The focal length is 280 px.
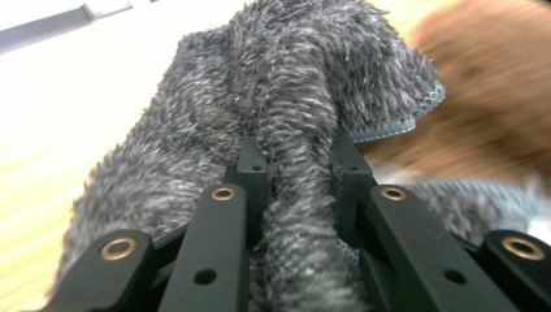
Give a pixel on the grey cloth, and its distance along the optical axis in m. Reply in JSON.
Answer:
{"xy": [293, 130], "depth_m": 0.093}

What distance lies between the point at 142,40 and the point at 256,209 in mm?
321

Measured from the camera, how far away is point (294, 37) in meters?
0.10

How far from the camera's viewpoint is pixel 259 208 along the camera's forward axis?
8.7cm

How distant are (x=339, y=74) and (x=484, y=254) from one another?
0.07 meters

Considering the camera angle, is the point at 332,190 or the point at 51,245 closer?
the point at 332,190

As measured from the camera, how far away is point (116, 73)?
29.8 centimetres

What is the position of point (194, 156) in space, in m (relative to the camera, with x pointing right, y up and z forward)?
(-0.037, 0.000, 0.128)

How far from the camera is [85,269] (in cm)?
5.4

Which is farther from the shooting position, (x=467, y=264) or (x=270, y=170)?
(x=270, y=170)

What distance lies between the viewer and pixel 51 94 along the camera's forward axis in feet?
0.93

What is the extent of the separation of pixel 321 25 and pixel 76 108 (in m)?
0.27

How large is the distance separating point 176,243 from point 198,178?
0.05m

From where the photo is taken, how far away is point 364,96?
0.384ft

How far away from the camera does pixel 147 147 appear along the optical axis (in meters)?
0.13

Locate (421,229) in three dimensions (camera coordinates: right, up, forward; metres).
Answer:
(0.033, -0.016, 0.063)

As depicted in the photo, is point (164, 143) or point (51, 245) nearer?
point (164, 143)

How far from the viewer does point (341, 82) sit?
11.1 centimetres
